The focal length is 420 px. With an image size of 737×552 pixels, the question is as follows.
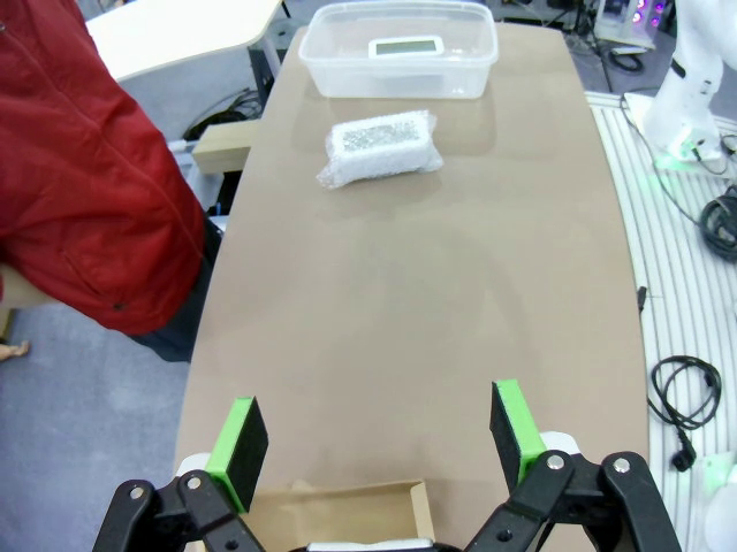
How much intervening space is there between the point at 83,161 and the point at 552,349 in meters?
0.661

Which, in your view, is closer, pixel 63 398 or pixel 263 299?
pixel 263 299

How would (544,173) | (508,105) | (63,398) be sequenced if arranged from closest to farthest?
(544,173) < (508,105) < (63,398)

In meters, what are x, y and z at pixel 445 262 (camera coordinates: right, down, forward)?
(0.097, -0.027, 0.546)

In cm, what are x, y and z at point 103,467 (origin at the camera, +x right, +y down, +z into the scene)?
(-111.5, 76.8, 136.7)

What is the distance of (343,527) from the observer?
1.393ft

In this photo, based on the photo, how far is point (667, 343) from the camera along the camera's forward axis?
58.4cm

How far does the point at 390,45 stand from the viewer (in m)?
0.683

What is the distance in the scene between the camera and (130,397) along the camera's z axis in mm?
1490

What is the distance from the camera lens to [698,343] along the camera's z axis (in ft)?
1.884

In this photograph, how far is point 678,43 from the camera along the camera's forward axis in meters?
0.552

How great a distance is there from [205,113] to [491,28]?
1.989 meters

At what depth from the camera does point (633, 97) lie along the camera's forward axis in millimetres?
805

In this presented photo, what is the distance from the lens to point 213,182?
5.711 feet

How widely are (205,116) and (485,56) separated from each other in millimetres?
1957

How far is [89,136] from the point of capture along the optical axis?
44.8 centimetres

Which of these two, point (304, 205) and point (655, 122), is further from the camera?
point (655, 122)

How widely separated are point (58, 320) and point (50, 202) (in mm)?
1752

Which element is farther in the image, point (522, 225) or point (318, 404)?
point (522, 225)

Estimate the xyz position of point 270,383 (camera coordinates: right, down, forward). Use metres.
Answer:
(-0.127, 0.126, 0.504)

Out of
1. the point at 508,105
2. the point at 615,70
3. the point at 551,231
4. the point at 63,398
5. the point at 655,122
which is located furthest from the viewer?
the point at 615,70

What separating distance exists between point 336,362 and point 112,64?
1091 mm

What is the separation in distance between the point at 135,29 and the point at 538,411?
1454 millimetres
